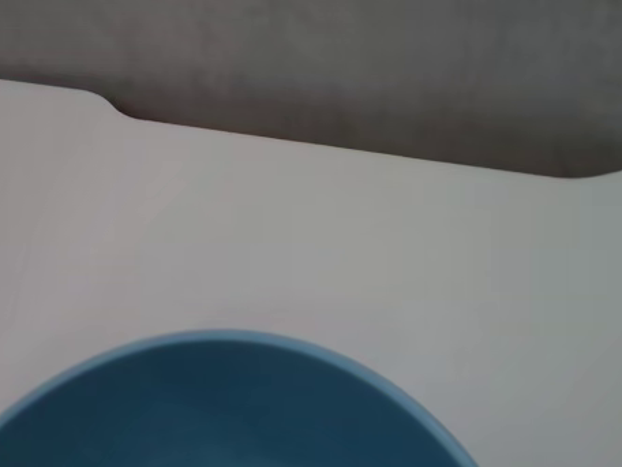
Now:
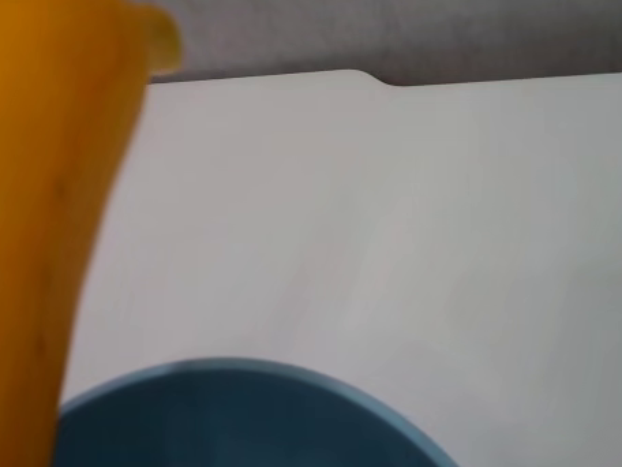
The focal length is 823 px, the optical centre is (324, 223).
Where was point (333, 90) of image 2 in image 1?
[70, 107]
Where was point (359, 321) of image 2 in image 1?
[43, 334]
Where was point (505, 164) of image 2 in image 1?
[210, 208]
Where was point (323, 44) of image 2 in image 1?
[67, 61]
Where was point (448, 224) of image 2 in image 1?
[147, 254]
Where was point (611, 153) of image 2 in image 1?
[298, 214]
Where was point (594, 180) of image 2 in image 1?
[278, 235]
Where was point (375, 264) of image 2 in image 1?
[72, 281]
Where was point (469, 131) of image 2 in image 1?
[187, 172]
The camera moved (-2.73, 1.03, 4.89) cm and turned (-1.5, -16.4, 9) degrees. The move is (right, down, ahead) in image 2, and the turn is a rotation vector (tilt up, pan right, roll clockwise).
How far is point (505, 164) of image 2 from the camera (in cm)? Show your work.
Same point in image 1: (210, 208)
Lens distortion: small
With the camera's turn undone = (210, 208) rotated by (1.5, 16.4, -9) degrees = (444, 186)
Parallax in x = 444 − 505 = -61 px
Pixels from centre = 444 − 324 = 120 px
Depth = (focal length × move right − pixels from centre × move ahead) ÷ parallax = (823 × (-2.73) − 120 × 4.89) ÷ (-61) = (-2246.79 − 586.8) ÷ (-61) = -2833.59 ÷ (-61) = 46.5 cm
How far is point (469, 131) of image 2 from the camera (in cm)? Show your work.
Same point in image 1: (187, 172)
Lens distortion: small
With the camera's turn undone = (187, 172) rotated by (1.5, 16.4, -9) degrees = (415, 154)
Parallax in x = 415 − 469 = -54 px
Pixels from centre = 415 − 324 = 91 px
Depth = (focal length × move right − pixels from centre × move ahead) ÷ parallax = (823 × (-2.73) − 91 × 4.89) ÷ (-54) = (-2246.79 − 444.99) ÷ (-54) = -2691.78 ÷ (-54) = 49.8 cm
